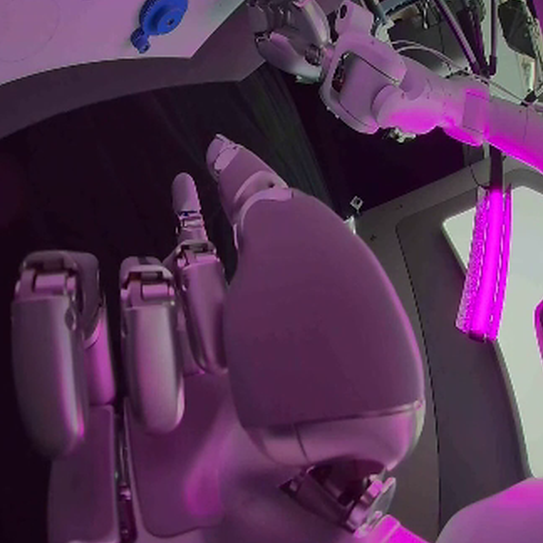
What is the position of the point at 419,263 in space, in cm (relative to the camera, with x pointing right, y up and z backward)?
(157.7, 2.3, -214.7)

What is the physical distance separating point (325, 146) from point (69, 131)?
266.2cm

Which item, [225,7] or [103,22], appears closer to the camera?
[103,22]

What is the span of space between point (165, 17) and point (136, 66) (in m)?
0.112

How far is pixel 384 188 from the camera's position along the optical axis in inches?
103.58

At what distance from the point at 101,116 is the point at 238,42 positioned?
330mm

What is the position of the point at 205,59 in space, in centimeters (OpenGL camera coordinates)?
(-13.1, 35.8, -37.4)

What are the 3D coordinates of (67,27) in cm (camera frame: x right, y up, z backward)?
(-17.5, 16.9, -9.3)

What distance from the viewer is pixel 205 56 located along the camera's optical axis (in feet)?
1.180

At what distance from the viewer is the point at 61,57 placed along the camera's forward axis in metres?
0.114

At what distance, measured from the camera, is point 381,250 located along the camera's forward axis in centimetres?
249.4

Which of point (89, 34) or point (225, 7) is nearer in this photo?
point (89, 34)

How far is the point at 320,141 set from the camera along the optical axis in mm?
2455

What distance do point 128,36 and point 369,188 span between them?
296.2 cm

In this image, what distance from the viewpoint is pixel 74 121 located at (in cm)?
21.2

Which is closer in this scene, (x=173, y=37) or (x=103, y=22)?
(x=103, y=22)

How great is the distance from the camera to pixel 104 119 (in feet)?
0.855

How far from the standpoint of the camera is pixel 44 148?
179mm

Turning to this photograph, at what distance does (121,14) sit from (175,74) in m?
0.246

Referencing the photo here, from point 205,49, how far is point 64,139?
0.956 feet

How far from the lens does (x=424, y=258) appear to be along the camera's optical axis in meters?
2.129
